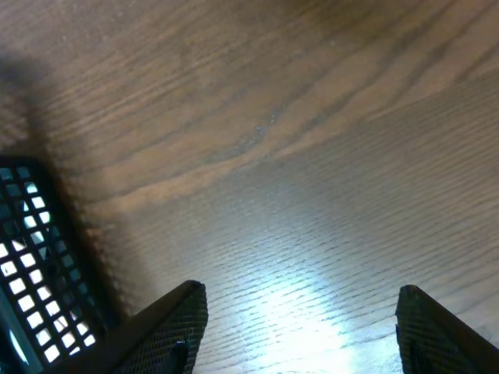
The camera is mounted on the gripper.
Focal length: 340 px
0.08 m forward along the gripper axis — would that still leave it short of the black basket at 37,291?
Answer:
yes
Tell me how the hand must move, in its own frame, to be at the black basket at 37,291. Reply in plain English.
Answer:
You'd move 0.174 m left, 0.085 m down and 0.099 m forward.
